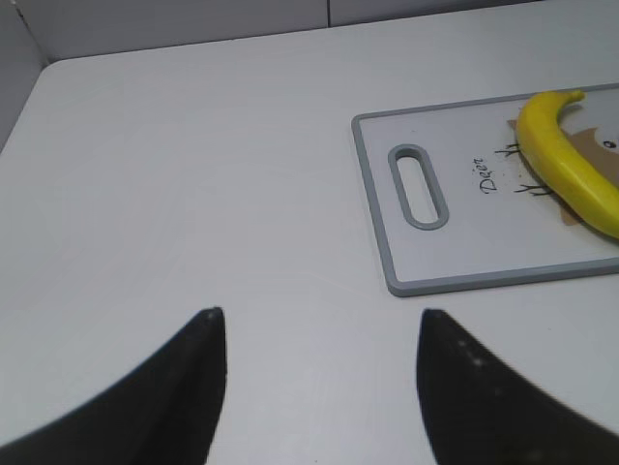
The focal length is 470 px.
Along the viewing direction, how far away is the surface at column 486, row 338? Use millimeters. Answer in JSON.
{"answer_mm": 358}
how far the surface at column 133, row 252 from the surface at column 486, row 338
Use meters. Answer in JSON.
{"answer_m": 0.310}
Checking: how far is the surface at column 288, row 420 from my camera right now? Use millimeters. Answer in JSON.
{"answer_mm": 331}
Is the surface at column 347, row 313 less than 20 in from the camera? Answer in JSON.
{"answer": true}
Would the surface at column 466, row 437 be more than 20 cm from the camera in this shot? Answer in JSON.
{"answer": false}
